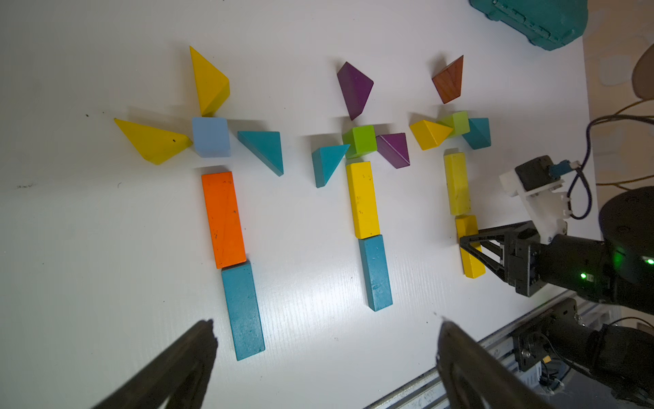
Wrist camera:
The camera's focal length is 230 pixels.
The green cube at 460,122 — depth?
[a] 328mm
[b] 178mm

a

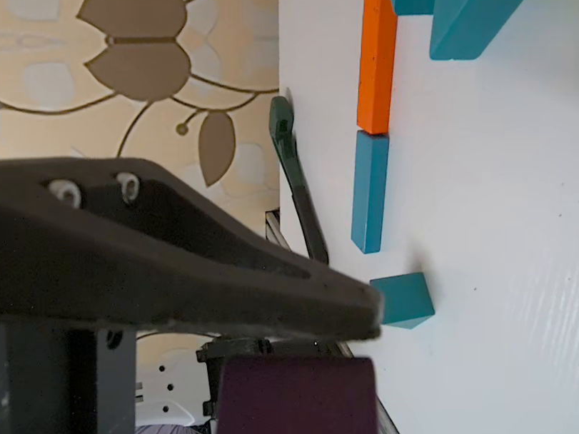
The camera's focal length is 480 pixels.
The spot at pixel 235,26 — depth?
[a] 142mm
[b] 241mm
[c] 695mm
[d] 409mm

c

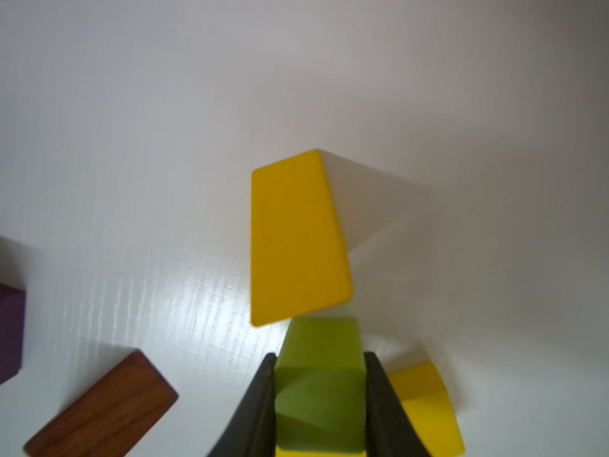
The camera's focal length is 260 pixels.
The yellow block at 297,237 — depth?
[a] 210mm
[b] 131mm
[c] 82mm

c

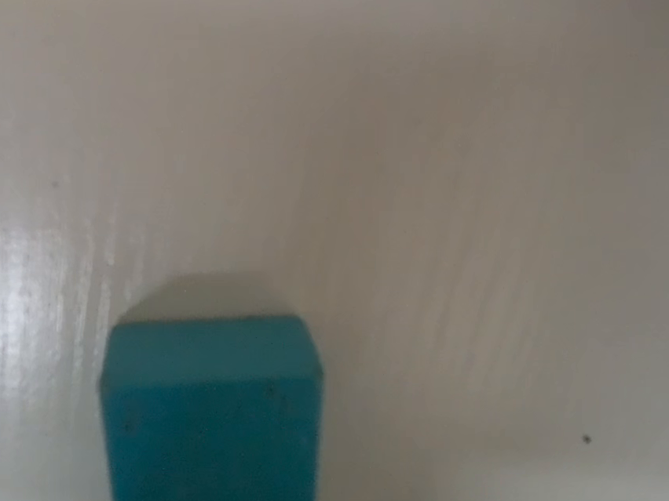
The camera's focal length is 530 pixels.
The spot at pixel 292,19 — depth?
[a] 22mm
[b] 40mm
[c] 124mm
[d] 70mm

d

